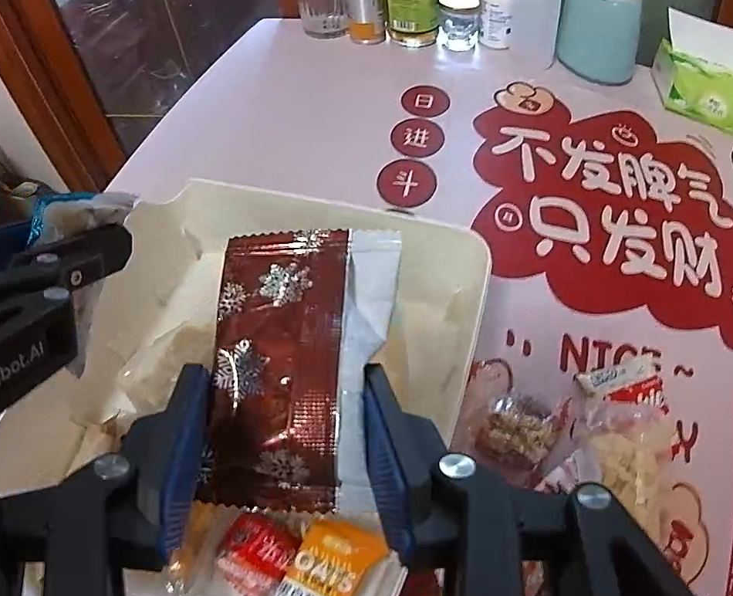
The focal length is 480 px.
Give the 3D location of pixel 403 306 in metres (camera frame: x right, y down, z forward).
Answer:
(0.028, 0.007, 0.349)

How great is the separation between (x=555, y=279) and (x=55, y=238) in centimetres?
34.5

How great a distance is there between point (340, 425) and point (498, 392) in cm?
23.1

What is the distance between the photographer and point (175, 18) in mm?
715

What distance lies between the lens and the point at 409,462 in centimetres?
8.8

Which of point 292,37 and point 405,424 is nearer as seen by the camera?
point 405,424

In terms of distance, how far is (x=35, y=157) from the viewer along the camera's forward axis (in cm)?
105.9

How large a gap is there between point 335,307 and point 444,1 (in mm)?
555

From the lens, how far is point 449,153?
1.454 feet

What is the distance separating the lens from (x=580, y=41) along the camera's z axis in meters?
0.480

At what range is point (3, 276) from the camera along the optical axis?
0.100 m

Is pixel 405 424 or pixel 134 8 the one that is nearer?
pixel 405 424

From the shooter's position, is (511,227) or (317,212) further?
(511,227)

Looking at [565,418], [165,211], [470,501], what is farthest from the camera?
[165,211]

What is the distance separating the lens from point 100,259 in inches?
5.65

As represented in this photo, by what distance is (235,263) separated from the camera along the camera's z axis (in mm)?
133

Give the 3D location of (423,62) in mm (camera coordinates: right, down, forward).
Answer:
(80, -289, 537)

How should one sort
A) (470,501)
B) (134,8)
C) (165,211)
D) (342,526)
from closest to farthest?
(470,501), (342,526), (165,211), (134,8)

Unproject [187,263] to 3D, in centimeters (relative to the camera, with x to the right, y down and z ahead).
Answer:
(-14.8, -2.7, 37.1)

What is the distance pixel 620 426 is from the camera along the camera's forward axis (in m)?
0.262

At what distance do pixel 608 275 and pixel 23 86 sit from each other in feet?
4.050

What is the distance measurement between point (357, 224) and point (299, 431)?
20.7 centimetres

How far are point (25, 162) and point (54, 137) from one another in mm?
210
